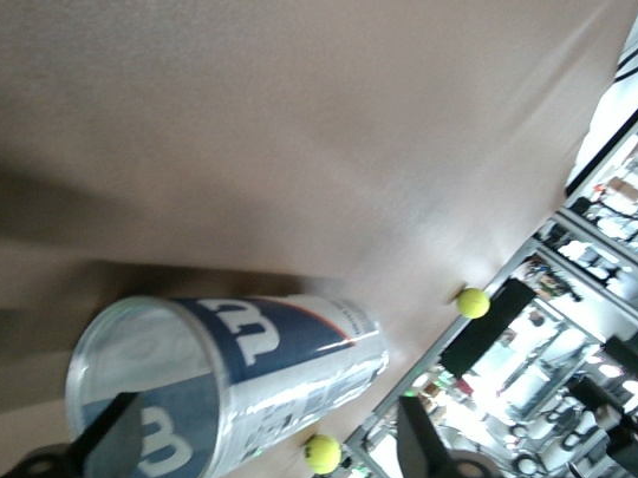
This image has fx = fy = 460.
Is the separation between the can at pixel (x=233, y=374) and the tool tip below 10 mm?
no
